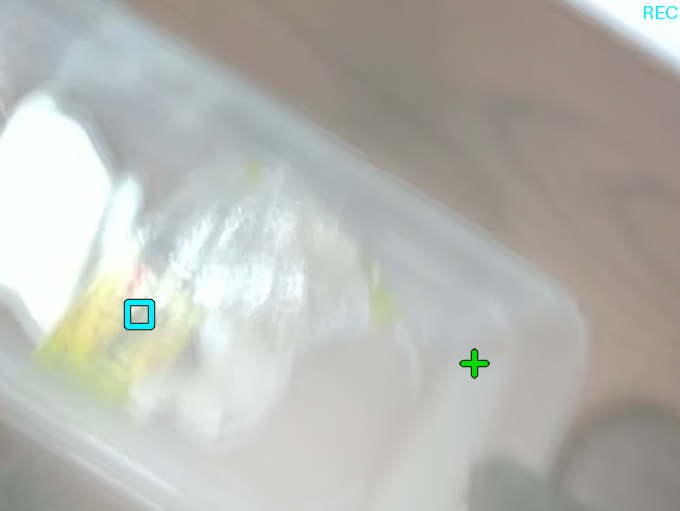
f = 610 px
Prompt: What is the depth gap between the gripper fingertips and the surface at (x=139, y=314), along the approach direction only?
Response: 6 inches

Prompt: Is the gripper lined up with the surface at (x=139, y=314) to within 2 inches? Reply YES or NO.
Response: NO

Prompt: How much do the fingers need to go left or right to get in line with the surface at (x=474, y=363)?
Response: 4 inches right

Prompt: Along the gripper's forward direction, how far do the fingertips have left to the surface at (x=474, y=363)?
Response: 6 inches

